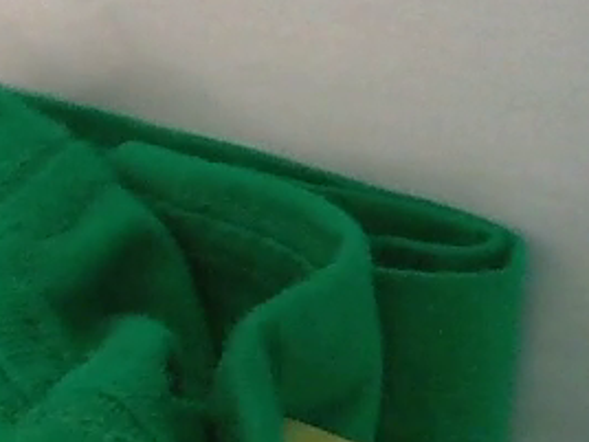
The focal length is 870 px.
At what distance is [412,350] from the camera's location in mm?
111

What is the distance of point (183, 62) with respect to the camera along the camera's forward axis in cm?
12.9

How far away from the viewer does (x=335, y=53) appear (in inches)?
4.72

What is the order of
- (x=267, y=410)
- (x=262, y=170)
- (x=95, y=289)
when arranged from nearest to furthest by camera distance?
(x=267, y=410) < (x=95, y=289) < (x=262, y=170)

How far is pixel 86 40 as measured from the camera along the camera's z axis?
0.136m

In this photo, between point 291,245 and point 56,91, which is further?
point 56,91

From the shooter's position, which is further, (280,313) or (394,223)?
(394,223)

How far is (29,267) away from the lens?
98 millimetres

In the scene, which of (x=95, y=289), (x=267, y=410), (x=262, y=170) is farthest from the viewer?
(x=262, y=170)

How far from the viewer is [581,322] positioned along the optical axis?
4.44 inches

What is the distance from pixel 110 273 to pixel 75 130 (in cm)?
3.9

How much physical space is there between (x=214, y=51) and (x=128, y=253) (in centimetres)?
3.7

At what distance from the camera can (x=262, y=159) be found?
124 mm

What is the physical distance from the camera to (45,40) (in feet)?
0.456

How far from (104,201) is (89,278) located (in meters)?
0.013

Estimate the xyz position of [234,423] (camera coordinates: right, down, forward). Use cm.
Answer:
(-0.6, 1.8, 7.9)

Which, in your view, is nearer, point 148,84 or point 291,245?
point 291,245

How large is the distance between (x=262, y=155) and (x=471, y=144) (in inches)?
1.14

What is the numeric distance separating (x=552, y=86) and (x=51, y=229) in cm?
6.4

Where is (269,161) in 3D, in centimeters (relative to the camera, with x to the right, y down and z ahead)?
(-0.4, -0.9, 12.4)

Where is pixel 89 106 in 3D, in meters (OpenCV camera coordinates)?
(-0.033, -0.019, 0.137)

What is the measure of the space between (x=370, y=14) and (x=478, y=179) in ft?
0.085

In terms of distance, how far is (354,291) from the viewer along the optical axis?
0.101 m
